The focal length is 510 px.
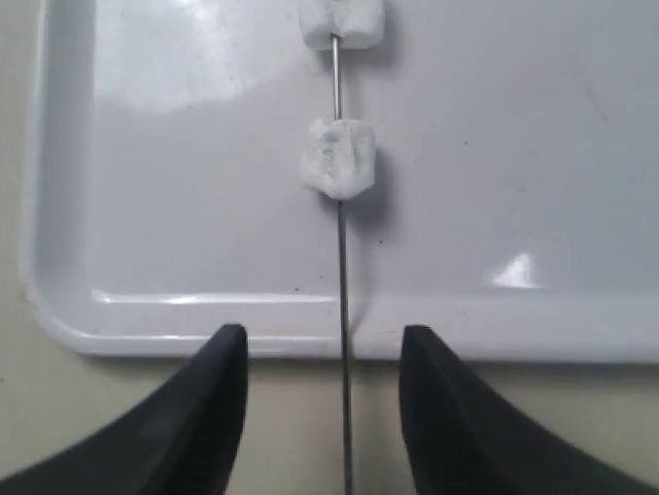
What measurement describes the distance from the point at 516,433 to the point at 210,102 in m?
0.15

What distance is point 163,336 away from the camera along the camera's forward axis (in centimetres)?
17.0

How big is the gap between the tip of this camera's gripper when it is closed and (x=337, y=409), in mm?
53

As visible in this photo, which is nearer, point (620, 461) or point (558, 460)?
point (558, 460)

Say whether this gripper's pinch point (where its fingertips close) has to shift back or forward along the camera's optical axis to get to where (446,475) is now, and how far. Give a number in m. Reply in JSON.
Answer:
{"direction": "back", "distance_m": 0.036}

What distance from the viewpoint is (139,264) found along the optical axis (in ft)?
0.59

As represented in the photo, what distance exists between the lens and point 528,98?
16.5 cm

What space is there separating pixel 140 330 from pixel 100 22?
116 mm

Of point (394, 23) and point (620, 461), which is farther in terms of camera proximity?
point (394, 23)

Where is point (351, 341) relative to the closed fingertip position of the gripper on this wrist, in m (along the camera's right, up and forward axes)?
(0.008, -0.004, 0.039)

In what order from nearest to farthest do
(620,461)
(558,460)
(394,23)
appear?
(558,460) → (620,461) → (394,23)

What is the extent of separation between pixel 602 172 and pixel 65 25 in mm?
196

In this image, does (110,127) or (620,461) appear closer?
(620,461)

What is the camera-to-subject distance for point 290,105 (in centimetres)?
17.7

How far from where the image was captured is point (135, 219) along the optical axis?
7.18 inches

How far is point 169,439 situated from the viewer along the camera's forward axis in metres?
0.07

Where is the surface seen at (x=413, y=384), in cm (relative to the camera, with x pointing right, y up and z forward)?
(1.8, -3.3, 10.6)

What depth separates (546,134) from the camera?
0.16 metres

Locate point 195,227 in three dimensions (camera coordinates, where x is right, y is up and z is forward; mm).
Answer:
(-47, 0, 178)

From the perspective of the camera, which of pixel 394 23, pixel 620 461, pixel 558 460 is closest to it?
pixel 558 460

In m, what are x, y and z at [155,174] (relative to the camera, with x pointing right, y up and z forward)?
(-0.062, 0.019, 0.183)

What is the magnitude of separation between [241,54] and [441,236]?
96 mm

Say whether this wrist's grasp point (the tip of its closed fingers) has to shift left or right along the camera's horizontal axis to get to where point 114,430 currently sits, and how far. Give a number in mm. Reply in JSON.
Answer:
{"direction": "left", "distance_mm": 30}

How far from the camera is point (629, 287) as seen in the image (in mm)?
154

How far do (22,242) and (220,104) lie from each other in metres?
0.09

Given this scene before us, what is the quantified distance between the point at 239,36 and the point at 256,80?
0.060 ft

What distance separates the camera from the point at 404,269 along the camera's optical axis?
16.5cm
